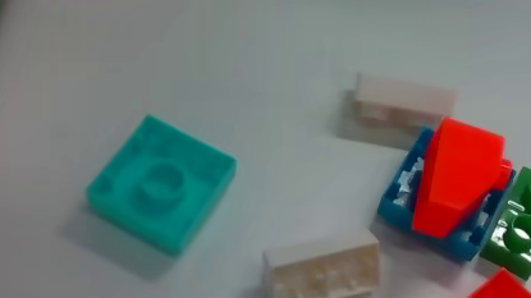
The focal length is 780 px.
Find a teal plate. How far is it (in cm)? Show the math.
Location: (161, 183)
Opposite edges: (131, 233), (188, 135)
Apparent size = √((188 - 131)² + (233 - 135)²) = 113 px
Real size ≈ 3.4 cm
Distance = focal length · real size / apparent size = 780 · 3.4 / 113 = 23.5 cm
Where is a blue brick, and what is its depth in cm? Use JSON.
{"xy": [458, 242], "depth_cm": 22.5}
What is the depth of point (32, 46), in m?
0.260
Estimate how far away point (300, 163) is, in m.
0.246
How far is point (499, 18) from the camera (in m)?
0.289
